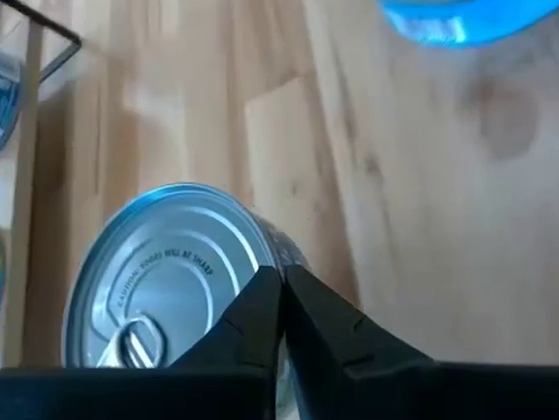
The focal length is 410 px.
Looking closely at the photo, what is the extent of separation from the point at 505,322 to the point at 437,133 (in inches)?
2.80

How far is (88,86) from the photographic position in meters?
0.319

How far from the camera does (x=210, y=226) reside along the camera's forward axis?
0.124 metres

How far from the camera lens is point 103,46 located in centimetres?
32.0

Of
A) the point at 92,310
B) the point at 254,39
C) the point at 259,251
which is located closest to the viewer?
the point at 259,251

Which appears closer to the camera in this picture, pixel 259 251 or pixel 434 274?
pixel 259 251

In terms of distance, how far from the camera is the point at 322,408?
70 millimetres

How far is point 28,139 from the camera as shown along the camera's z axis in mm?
277

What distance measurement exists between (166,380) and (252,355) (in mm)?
28

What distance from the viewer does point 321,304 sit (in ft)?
0.267

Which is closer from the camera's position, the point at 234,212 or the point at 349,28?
the point at 234,212

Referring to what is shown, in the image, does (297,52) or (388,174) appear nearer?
(388,174)

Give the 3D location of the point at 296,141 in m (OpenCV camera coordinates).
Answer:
(0.008, -0.032, 0.196)

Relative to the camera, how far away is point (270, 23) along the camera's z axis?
8.76 inches

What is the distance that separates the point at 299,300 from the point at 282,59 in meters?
0.160

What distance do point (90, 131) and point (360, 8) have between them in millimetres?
217

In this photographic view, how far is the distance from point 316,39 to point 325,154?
61mm

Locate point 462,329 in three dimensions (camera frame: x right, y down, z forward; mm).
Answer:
(62, 41, 142)

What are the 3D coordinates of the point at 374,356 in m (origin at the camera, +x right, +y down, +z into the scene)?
(0.014, 0.022, 0.062)

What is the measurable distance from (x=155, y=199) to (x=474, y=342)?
0.116 metres

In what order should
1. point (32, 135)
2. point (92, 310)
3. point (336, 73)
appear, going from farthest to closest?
point (32, 135) → point (336, 73) → point (92, 310)

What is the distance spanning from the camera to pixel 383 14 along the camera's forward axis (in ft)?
0.609

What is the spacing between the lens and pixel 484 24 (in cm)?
14.6
